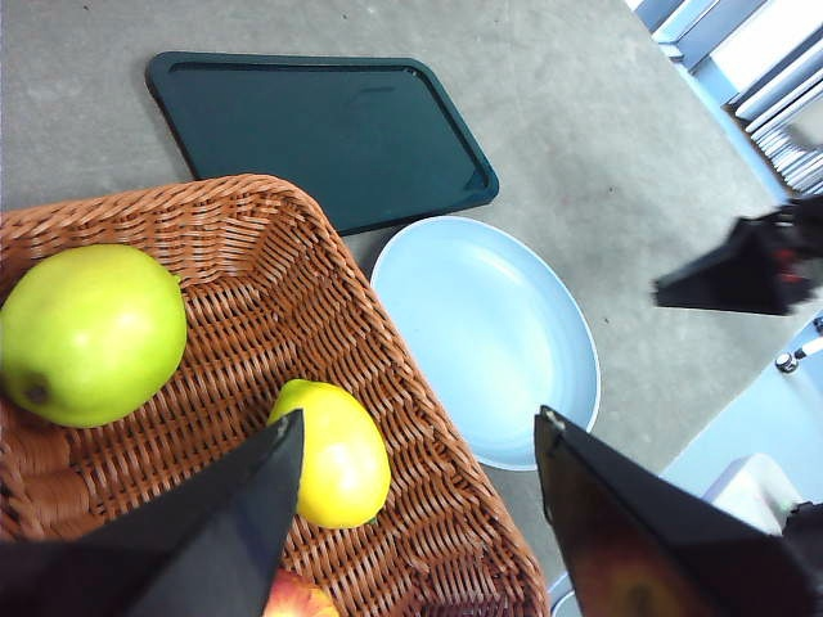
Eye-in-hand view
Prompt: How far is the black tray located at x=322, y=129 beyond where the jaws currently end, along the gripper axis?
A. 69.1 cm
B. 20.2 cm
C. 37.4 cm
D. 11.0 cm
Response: C.

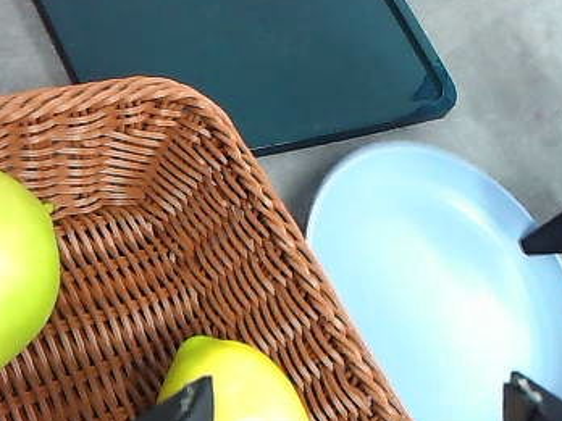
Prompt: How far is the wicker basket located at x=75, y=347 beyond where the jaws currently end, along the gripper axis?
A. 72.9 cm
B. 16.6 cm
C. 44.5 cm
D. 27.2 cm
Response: B.

